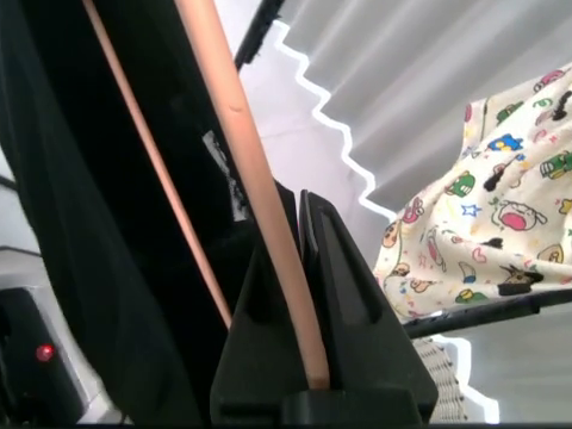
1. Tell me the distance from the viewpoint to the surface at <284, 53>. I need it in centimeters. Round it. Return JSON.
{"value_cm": 160}
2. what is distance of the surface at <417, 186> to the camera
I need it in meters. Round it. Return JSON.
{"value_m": 1.32}
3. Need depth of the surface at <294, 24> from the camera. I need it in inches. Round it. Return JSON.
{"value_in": 60}
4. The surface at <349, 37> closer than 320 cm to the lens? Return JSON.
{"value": true}
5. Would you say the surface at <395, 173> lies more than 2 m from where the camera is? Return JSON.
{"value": false}
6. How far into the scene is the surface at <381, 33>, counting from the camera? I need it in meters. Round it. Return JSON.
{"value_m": 1.26}
